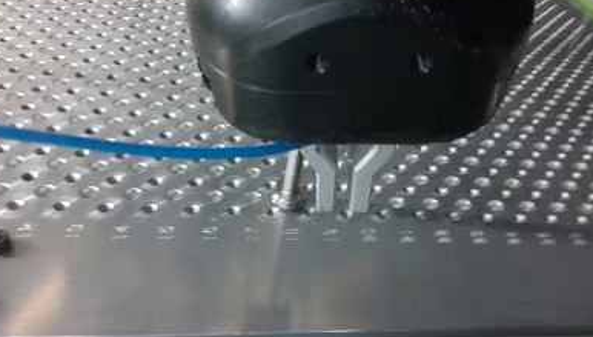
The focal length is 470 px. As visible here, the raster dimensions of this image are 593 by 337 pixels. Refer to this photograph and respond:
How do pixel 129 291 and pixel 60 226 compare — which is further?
pixel 60 226

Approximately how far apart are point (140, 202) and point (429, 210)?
6.00 inches

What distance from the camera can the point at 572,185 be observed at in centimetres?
29.0

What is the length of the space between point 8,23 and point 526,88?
406 mm

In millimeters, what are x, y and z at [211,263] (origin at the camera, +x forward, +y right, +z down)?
(210, -38, 43)

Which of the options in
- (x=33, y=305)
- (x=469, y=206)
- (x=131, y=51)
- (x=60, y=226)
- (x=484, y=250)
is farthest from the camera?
(x=131, y=51)

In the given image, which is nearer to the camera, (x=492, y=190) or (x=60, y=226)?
(x=60, y=226)

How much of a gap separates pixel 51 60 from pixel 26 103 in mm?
52

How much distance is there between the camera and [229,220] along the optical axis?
0.231 meters

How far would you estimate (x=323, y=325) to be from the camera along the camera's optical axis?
19.3cm

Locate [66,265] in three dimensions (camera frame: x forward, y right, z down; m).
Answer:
(0.200, -0.097, 0.041)

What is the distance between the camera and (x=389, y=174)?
276 millimetres

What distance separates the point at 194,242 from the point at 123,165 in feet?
0.218

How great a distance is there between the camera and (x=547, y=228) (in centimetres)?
25.7

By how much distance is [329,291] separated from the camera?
207mm

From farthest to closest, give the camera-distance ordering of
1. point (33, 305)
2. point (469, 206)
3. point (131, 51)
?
point (131, 51)
point (469, 206)
point (33, 305)

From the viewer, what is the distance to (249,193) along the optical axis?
0.248 m

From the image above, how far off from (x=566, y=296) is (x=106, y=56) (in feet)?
1.058

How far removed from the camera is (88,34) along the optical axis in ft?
1.166

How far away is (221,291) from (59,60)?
217 millimetres

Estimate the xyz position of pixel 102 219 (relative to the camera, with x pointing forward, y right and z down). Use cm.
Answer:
(22.2, -9.1, 2.4)

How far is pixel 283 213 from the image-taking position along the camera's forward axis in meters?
0.240

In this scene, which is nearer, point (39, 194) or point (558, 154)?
point (39, 194)
